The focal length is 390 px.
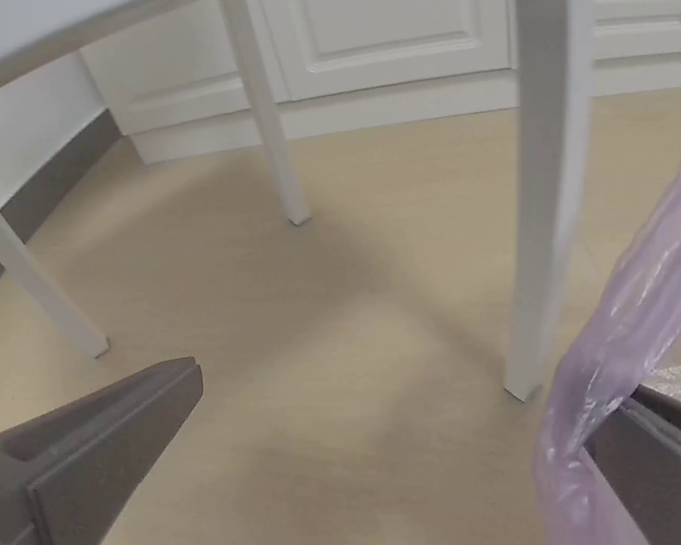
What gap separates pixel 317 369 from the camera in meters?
0.395

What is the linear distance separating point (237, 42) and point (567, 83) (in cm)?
35.9

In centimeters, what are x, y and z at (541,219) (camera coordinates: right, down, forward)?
(10.0, -2.3, 17.9)

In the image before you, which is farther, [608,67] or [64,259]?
[64,259]

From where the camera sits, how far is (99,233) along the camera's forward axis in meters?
0.675

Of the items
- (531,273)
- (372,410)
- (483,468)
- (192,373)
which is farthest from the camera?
(372,410)

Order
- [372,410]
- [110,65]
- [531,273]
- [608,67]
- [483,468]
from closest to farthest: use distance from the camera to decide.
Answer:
[531,273] → [483,468] → [372,410] → [608,67] → [110,65]

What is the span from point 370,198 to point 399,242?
10.4 centimetres

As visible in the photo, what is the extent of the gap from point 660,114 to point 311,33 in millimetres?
635

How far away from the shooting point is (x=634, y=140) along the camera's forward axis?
1.614 feet

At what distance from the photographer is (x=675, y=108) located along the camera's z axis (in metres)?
0.514

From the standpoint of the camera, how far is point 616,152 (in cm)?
48.8

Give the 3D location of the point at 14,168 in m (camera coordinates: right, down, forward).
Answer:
(-0.709, -0.180, 0.692)

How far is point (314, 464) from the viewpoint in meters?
0.334

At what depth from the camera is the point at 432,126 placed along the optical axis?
660mm

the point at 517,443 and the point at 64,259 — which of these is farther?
the point at 64,259

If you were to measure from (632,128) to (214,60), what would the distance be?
0.738 metres

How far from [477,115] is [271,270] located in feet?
1.521

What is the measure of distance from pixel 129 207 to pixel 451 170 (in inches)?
23.63

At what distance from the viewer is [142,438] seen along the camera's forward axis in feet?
0.255

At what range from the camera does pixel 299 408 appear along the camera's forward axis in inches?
14.66

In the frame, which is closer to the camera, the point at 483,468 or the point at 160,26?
the point at 483,468

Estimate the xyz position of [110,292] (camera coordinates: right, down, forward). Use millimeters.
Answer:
(-340, 43, 553)
